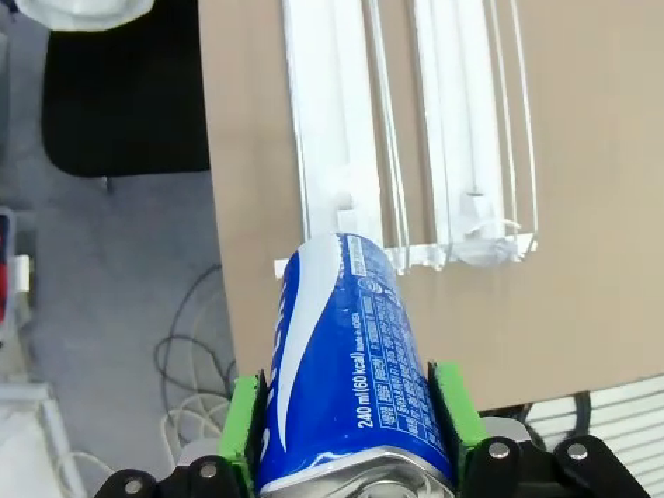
### Can you tell me which is farther away, the spot at (539, 177) or the spot at (13, 355)?
The spot at (13, 355) is more distant.

### Checking: how far is the spot at (135, 435) from the blue can near (350, 385)?
The distance is about 157.9 centimeters.

### Quick check: how far is the spot at (246, 104) from the spot at (567, 180)?
They're about 31.4 centimeters apart.

### I'm checking: the blue can near (350, 385) further than 6 centimeters from the camera? Reply YES or NO.
YES

### Along the viewing direction, how far away is the spot at (333, 497)?
Approximately 10.5 centimeters.

